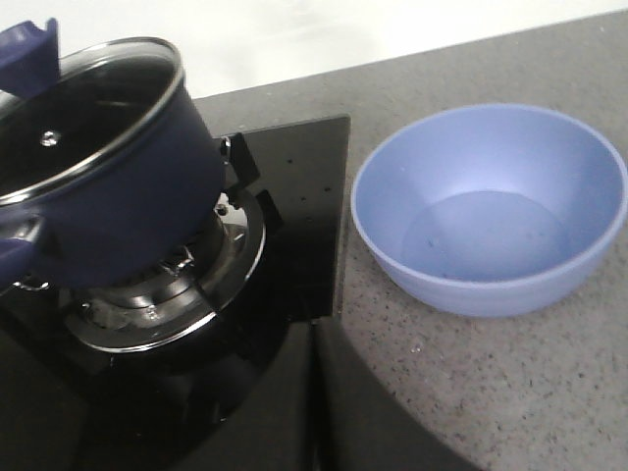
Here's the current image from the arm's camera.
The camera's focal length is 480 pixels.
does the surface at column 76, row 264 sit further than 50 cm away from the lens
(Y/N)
N

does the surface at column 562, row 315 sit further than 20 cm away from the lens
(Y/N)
Y

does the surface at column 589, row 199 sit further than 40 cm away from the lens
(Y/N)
N

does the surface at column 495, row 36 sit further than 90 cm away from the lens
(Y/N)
N

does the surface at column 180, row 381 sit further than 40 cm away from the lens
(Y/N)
N

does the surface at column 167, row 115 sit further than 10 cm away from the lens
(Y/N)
Y

